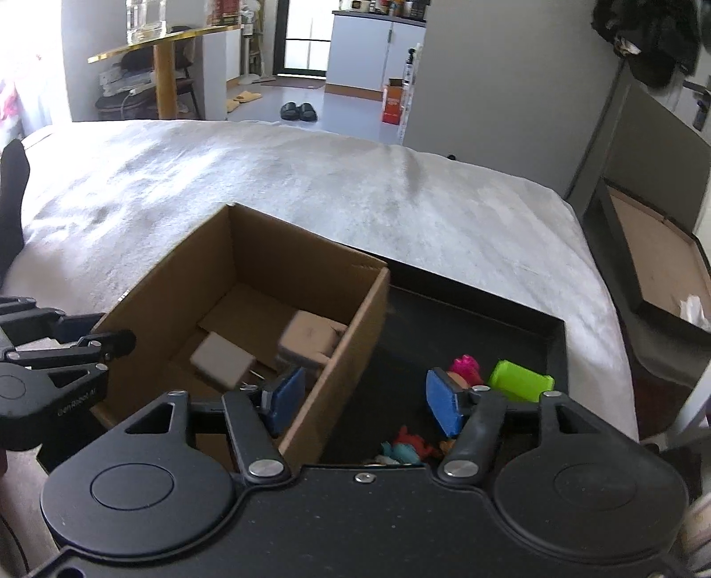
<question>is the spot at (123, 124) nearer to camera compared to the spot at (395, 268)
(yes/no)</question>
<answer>No.</answer>
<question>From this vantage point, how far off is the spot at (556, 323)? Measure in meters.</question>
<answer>Around 0.321 meters.</answer>
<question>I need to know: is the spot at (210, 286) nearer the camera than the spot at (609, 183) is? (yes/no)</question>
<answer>Yes.</answer>
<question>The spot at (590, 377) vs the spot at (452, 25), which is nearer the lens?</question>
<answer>The spot at (590, 377) sits closer.</answer>
